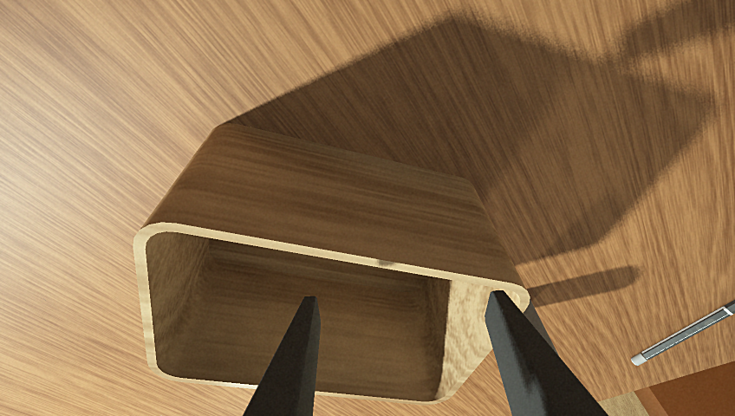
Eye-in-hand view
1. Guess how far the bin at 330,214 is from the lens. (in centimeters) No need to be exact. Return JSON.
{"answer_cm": 15}
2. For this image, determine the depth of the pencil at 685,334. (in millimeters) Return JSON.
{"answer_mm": 306}
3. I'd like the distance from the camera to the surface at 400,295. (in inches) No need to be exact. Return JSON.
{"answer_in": 10}
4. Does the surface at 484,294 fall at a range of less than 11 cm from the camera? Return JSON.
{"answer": false}
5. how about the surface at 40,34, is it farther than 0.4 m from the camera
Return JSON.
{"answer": false}
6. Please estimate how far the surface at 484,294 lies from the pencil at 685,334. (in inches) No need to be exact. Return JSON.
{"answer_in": 10}
